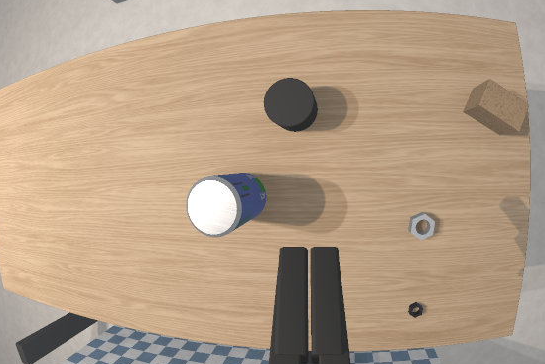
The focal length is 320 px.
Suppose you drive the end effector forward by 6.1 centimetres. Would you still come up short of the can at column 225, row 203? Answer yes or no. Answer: Yes
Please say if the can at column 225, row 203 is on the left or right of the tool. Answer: Left
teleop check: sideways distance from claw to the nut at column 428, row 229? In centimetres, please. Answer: Right: 16.5 centimetres
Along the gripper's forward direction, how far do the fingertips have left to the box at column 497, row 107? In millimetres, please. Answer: ~244 millimetres
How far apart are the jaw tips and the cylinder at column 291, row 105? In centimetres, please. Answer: ~27.6 centimetres
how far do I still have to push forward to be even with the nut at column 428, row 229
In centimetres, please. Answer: ~17.9 centimetres
